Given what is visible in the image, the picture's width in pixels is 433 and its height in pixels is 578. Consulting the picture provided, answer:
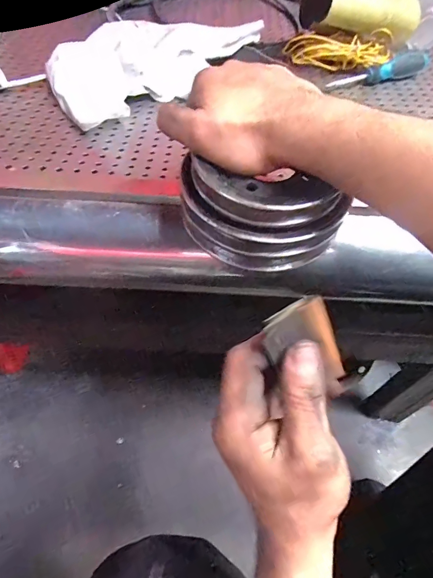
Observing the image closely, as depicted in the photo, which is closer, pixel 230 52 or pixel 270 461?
pixel 270 461

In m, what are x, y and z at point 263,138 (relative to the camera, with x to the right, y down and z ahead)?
(0.031, -0.099, 0.242)

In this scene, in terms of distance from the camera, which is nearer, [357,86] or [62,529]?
[357,86]

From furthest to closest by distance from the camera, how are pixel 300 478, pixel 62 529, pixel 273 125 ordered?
pixel 62 529, pixel 273 125, pixel 300 478

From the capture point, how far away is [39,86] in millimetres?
469

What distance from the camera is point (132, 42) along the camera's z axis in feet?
1.451

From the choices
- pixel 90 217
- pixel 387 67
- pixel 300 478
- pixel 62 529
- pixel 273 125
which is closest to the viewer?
pixel 300 478

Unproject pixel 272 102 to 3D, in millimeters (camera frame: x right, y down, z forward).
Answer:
(37, -121, 238)

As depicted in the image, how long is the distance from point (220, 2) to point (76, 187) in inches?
22.79

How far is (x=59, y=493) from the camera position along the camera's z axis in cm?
75.5

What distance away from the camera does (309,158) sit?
0.765ft

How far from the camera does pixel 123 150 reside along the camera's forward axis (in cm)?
38.3

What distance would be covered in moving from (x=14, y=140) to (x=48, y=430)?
66.2cm

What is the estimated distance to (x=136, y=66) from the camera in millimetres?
443

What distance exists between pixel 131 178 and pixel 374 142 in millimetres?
221

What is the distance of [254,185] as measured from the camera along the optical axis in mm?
261

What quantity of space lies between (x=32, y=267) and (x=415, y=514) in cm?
66.6

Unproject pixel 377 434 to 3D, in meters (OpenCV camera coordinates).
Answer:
(0.366, 0.331, 0.835)

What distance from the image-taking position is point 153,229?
0.320m

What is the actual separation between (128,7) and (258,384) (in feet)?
2.258

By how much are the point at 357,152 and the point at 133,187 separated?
0.201m

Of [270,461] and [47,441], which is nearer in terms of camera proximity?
[270,461]

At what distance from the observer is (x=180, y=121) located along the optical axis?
250 mm
